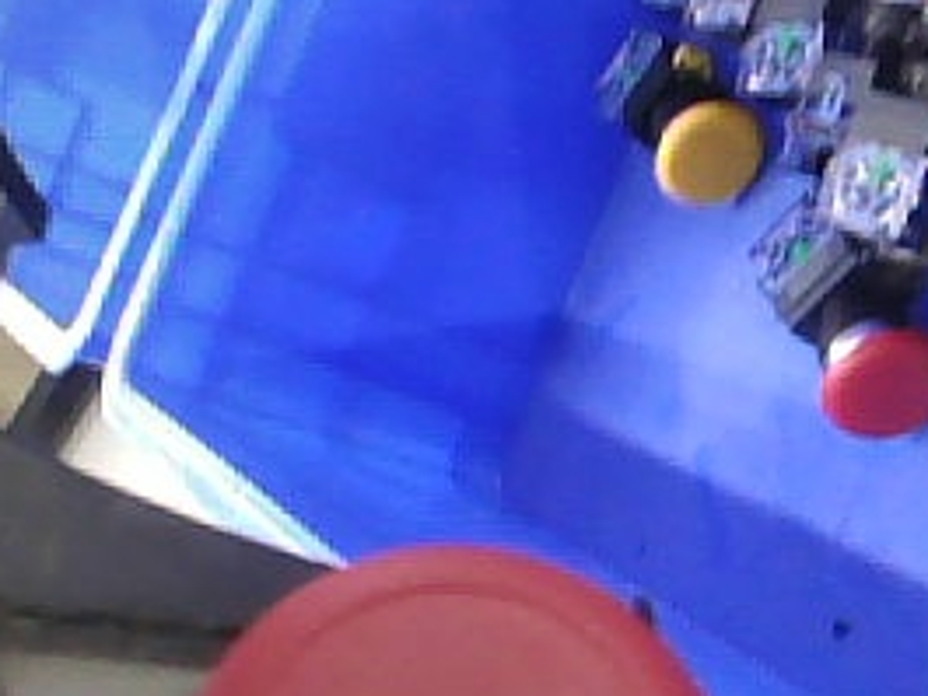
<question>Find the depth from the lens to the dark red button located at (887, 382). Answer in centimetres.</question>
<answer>48.5 centimetres.</answer>
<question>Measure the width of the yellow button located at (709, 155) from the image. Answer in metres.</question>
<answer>0.037 metres.</answer>
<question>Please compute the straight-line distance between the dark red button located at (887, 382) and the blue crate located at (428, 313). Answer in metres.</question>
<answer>0.200 metres.</answer>
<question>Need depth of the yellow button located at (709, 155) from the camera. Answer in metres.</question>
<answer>0.586 metres.</answer>
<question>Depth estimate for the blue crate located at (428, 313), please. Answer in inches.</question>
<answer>25.0 inches.</answer>
